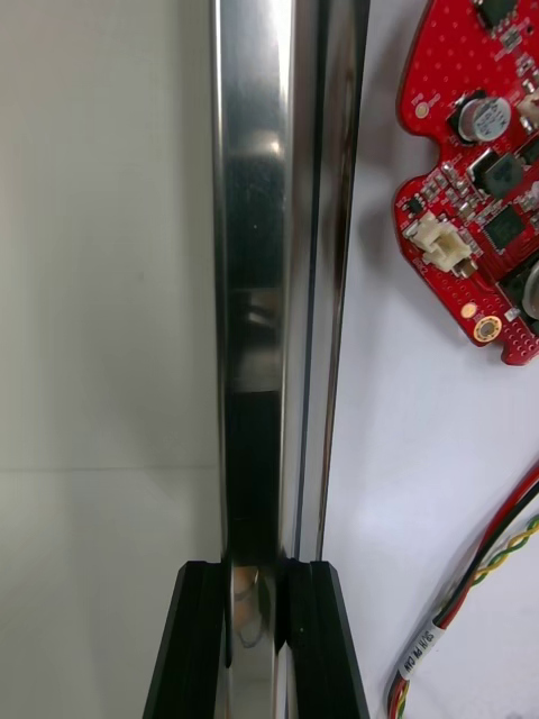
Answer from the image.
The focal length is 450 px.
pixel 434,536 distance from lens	0.118 m.
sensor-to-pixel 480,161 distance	0.073 m.
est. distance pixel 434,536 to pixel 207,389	0.073 m.
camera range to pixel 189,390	0.103 m.
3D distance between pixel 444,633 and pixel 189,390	0.107 m.
